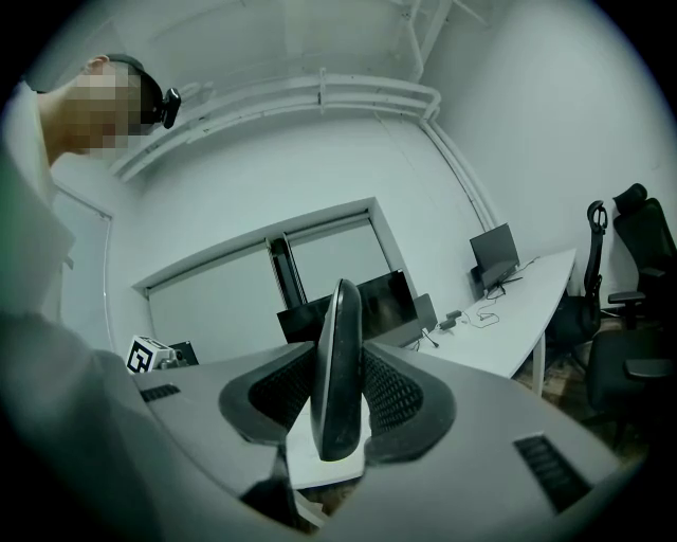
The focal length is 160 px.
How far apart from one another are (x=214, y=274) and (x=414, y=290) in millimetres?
1452

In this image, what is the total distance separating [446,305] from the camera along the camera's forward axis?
1.025 metres

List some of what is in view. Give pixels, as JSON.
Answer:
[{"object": "dark mouse", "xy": [341, 339]}]

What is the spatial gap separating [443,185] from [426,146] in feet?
1.814

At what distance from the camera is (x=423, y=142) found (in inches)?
54.39

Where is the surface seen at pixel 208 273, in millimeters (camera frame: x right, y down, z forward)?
(-971, 51, 1018)

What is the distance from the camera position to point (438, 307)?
101.2cm

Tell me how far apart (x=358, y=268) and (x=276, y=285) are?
603 mm

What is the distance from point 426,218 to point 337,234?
72.4cm

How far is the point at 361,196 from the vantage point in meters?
1.111

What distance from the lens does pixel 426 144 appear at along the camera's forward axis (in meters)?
1.381

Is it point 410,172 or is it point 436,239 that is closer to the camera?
point 436,239

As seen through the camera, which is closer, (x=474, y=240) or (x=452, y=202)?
(x=474, y=240)

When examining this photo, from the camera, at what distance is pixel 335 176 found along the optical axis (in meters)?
1.128

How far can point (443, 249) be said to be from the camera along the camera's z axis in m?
1.115

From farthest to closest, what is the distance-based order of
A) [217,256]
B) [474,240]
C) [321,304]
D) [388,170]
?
[388,170], [217,256], [474,240], [321,304]

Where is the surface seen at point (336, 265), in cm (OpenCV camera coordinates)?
(-0.5, -1.4, 118.3)

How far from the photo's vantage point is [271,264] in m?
1.091
